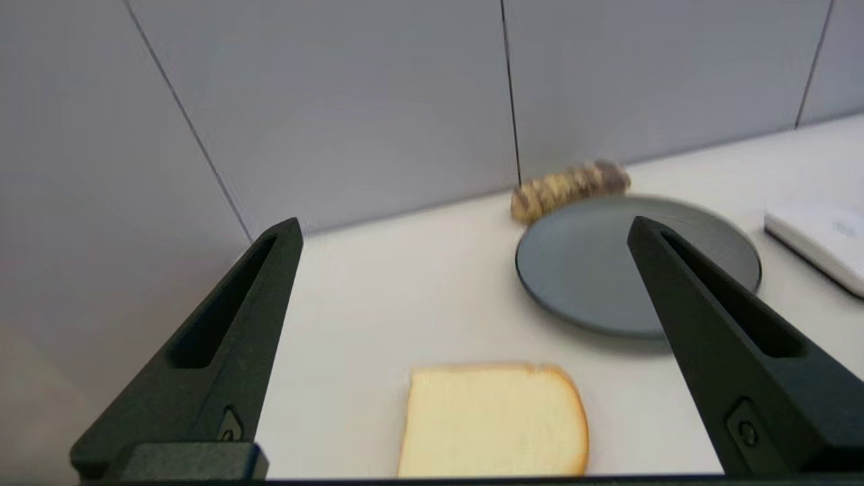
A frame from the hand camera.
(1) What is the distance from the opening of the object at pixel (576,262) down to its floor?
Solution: 1.5 cm
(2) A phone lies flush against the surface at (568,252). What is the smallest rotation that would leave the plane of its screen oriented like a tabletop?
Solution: 5°
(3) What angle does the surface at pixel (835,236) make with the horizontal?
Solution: 3°
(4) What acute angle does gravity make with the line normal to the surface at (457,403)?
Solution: 1°
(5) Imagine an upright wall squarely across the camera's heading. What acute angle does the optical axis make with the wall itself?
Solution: 56°
